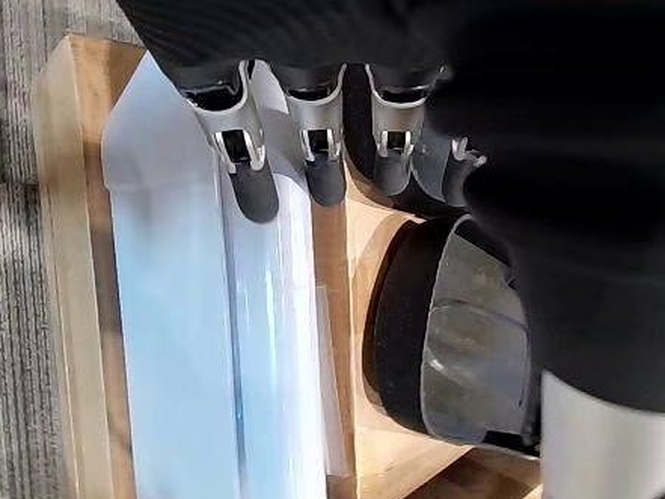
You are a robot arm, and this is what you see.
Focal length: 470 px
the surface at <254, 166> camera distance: 138 mm.
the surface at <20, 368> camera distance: 514 mm.
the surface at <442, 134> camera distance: 71 mm.
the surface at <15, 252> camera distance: 522 mm.
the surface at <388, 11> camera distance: 64 mm.
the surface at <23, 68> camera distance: 540 mm.
